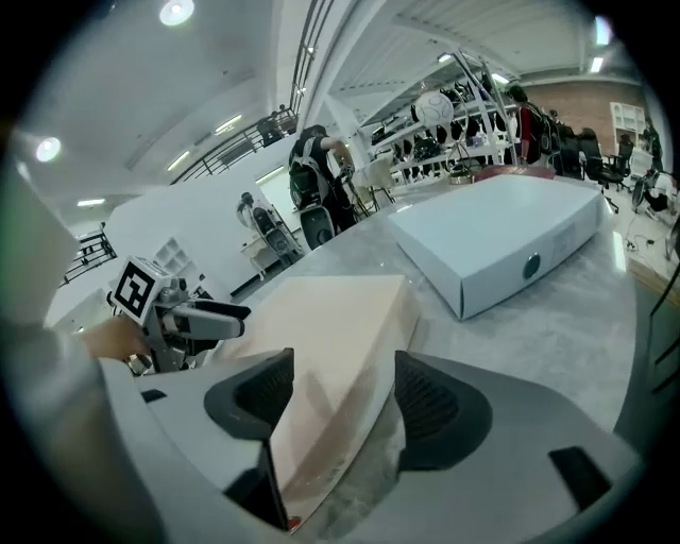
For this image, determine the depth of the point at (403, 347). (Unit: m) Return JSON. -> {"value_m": 0.150}
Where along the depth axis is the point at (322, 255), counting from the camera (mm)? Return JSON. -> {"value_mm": 494}
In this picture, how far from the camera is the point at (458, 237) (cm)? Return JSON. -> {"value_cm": 15.3}
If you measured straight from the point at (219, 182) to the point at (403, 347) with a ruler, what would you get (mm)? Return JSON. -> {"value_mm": 3998}
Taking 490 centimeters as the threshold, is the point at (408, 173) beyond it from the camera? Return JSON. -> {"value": false}
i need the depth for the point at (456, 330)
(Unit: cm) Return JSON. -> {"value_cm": 14.2}
